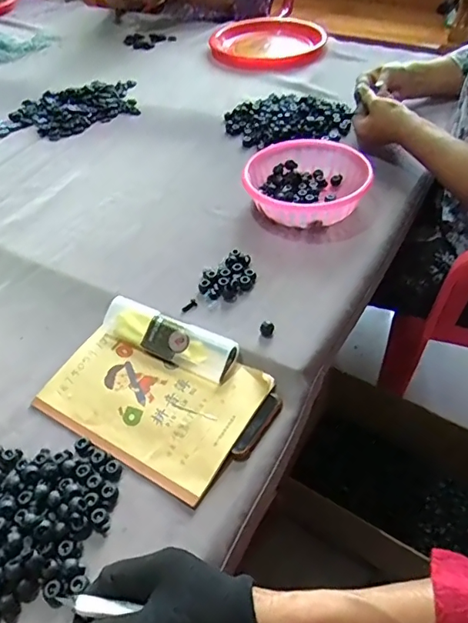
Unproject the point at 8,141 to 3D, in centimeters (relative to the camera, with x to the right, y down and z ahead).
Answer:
(-40.7, -30.7, 88.2)

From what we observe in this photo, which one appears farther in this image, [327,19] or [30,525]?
[327,19]

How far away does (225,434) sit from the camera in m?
0.459

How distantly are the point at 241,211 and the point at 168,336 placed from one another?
0.253m

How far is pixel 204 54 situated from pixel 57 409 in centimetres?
98.8

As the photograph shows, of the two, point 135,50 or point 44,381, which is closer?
point 44,381

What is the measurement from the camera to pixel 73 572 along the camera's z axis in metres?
0.386

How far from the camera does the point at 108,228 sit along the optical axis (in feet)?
2.218

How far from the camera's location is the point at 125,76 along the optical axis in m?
1.117

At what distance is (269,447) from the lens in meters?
0.465

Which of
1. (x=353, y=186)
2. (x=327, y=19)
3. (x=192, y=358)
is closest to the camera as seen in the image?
(x=192, y=358)

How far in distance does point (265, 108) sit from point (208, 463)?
0.684 m

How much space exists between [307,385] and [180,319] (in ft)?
0.536

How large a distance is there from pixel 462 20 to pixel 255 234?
4.916 ft

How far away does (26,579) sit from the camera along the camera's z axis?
378 millimetres

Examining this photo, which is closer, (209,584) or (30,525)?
(209,584)

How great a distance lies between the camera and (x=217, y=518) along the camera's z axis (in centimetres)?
41.8

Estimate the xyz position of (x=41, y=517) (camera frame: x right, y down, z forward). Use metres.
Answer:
(-0.159, 0.171, 0.406)

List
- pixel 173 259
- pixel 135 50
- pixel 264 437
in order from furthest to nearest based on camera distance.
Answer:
pixel 135 50 → pixel 173 259 → pixel 264 437

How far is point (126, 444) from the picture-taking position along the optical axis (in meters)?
0.464

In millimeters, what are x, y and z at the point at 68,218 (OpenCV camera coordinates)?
(-238, -134, 705)

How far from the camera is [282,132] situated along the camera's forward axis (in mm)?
808

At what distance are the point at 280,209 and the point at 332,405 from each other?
432mm
